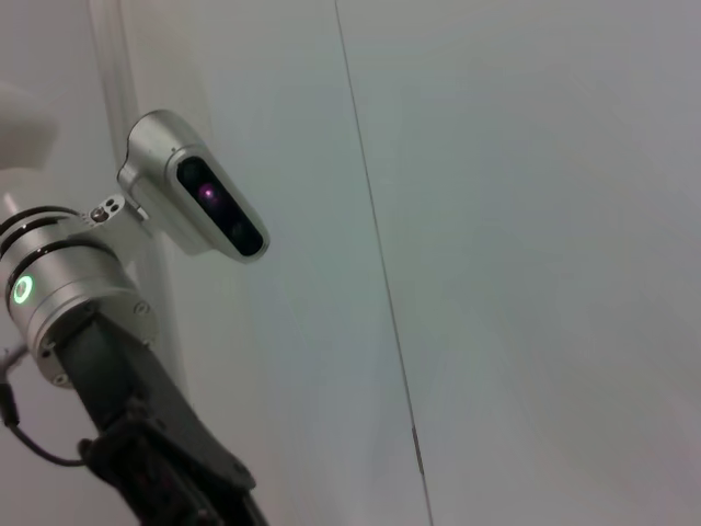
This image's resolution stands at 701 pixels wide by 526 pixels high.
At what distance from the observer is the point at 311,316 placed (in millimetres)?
782

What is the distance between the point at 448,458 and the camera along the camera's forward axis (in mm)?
615

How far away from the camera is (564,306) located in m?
0.483

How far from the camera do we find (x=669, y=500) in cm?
43.5

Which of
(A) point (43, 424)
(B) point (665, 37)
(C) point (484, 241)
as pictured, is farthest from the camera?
(A) point (43, 424)

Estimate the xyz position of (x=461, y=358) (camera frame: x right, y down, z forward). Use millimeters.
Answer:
(91, 82, 582)

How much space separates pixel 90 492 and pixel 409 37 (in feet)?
3.340

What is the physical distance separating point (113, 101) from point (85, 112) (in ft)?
0.176

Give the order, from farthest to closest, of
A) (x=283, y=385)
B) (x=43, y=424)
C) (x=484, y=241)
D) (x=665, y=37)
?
(x=43, y=424), (x=283, y=385), (x=484, y=241), (x=665, y=37)

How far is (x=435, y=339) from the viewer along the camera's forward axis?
60.7 centimetres

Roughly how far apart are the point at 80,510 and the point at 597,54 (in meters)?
1.156

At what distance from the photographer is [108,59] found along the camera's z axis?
1.241m

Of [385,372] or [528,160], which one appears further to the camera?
[385,372]

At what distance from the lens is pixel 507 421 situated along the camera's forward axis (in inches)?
21.51

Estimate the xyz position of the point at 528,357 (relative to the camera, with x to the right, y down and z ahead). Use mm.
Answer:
(133, 72, 519)

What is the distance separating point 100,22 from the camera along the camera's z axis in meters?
1.248

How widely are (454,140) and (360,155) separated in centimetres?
13.2

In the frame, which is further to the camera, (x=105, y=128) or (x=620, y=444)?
(x=105, y=128)

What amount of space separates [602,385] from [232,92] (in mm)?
606

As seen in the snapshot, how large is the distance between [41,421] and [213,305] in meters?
0.428

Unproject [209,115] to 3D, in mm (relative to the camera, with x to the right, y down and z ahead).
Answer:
(-208, -210, 935)

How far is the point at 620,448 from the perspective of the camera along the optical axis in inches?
18.16
